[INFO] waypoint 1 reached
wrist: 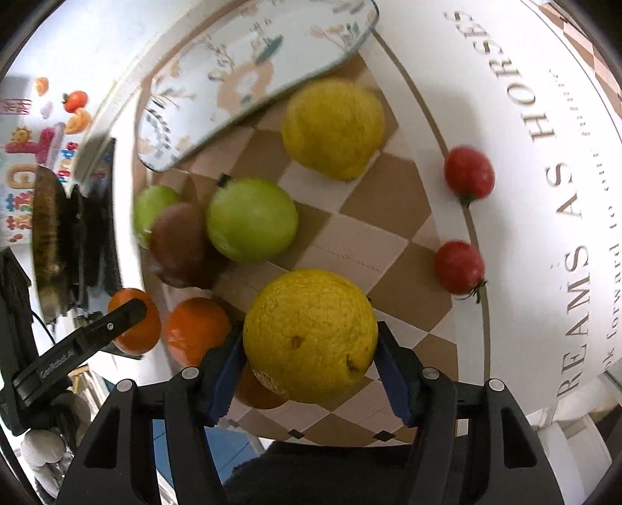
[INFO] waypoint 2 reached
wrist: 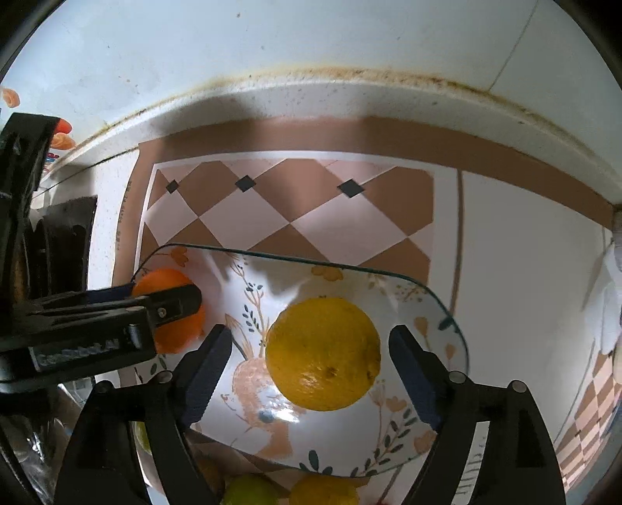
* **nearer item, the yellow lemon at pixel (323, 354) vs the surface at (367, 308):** The yellow lemon at pixel (323, 354)
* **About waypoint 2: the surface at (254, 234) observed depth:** 7.0in
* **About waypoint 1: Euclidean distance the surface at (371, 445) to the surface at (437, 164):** 8.3in
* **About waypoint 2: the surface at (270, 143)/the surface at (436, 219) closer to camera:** The surface at (436, 219)
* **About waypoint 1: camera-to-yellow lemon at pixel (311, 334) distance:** 3.2in
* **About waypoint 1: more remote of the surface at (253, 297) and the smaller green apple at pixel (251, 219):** The surface at (253, 297)
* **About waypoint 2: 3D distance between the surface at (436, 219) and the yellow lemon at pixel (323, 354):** 4.8in
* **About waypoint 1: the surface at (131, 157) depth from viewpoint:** 9.9in
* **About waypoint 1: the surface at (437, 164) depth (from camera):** 4.7in
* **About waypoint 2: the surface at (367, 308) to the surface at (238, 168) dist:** 5.9in
